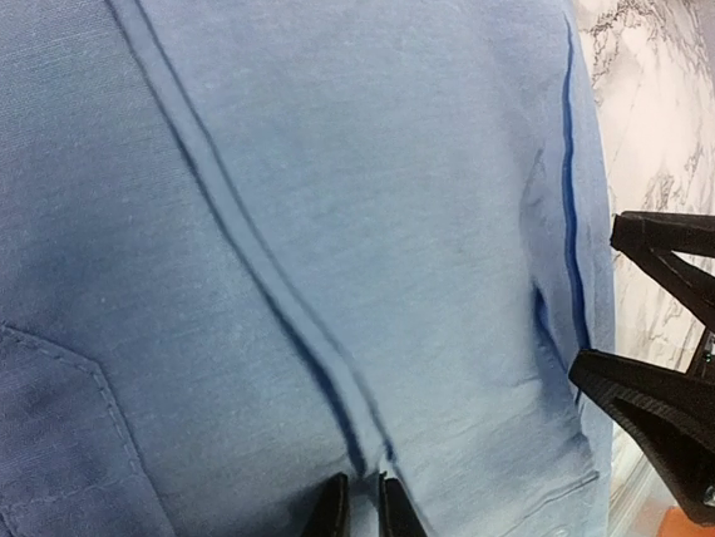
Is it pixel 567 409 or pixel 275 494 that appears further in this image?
pixel 567 409

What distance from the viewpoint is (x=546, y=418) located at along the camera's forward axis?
137mm

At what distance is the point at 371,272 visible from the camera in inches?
3.43

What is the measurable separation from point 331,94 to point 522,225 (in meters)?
0.07

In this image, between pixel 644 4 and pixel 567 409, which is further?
pixel 644 4

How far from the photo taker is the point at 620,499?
26.0 cm

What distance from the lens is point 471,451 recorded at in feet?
0.37

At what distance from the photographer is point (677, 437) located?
0.320 ft

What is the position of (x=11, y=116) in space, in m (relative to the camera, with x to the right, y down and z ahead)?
(-0.052, -0.023, 0.046)

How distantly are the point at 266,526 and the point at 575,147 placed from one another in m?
0.15

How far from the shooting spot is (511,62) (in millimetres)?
109

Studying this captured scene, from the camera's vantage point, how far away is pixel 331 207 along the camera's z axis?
80mm

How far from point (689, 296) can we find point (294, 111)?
147mm

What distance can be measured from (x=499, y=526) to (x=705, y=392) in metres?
0.09

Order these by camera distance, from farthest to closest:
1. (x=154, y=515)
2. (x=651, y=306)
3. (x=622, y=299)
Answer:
(x=651, y=306), (x=622, y=299), (x=154, y=515)

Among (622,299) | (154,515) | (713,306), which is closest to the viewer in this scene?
(154,515)

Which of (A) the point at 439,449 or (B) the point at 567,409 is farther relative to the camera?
(B) the point at 567,409

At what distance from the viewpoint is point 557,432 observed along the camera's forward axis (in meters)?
0.14

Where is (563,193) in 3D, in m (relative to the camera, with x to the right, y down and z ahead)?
(0.070, -0.026, 0.130)

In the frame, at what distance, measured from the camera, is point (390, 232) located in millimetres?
88

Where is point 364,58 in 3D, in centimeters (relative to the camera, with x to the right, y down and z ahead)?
(0.1, -4.3, 8.0)

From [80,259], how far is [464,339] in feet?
0.29

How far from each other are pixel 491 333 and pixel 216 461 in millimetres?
78
